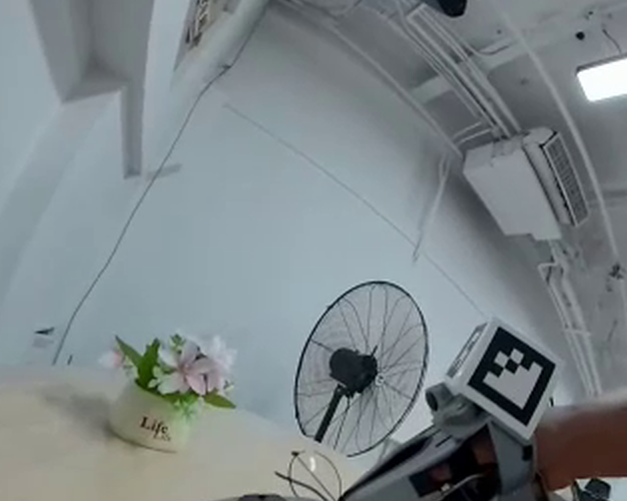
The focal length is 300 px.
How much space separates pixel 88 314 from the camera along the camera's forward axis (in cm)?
116.5

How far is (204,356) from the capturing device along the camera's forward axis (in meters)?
0.35

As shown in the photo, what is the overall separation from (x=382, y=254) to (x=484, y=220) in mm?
1450

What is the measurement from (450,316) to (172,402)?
8.511 feet

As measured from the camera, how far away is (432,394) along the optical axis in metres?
0.23

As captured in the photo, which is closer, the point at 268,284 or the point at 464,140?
the point at 268,284

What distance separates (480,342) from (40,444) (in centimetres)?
41.8

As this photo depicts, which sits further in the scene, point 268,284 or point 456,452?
point 268,284

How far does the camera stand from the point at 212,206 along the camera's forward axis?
5.221 feet

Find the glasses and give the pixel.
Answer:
[312, 478]

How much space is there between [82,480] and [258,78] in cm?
213.5

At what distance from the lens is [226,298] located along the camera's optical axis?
1547 mm

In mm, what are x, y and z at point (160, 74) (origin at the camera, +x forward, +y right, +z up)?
(846, -435, 569)

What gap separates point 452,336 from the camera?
2.51 metres

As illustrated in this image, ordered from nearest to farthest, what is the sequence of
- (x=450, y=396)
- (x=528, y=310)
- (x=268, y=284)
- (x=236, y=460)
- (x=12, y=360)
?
(x=450, y=396), (x=236, y=460), (x=12, y=360), (x=268, y=284), (x=528, y=310)

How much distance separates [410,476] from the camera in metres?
0.16

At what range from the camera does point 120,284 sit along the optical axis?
4.183 feet

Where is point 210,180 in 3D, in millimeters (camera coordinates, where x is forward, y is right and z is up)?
(1607, -539, 395)
